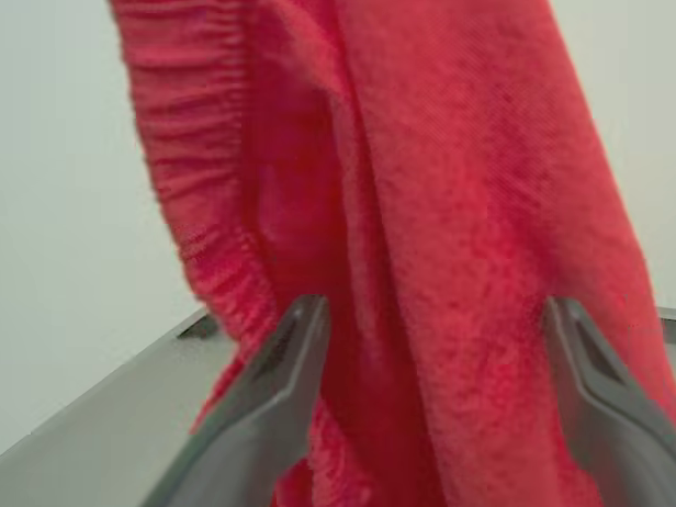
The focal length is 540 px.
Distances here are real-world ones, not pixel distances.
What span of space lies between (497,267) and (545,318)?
0.014m

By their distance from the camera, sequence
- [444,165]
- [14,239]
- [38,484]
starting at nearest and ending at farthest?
[444,165] → [14,239] → [38,484]

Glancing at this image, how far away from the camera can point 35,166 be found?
77.3 centimetres

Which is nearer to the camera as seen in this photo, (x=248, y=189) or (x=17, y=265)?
(x=248, y=189)

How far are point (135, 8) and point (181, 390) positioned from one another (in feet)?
3.089

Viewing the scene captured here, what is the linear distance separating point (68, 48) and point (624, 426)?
2.875 feet

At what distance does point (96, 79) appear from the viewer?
0.821 metres

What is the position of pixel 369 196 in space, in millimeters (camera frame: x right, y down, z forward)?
(7, -11, 110)

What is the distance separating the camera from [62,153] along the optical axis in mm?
798

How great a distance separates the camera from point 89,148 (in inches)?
32.63

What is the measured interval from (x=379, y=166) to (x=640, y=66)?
684 millimetres

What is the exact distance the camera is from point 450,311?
0.348ft

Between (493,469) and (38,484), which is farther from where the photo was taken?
(38,484)

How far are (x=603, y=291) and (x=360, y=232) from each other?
0.172ft

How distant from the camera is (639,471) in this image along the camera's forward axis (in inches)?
2.58

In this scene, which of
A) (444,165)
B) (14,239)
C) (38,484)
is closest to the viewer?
(444,165)

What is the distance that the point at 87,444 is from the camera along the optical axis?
89.8 centimetres

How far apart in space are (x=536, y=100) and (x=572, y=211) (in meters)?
0.023

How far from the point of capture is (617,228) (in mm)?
105

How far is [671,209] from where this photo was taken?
686 millimetres

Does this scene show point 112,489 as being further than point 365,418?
Yes

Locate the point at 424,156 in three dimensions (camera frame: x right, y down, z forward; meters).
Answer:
(0.017, -0.019, 0.103)

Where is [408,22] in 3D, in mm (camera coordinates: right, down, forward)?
(14, -44, 102)
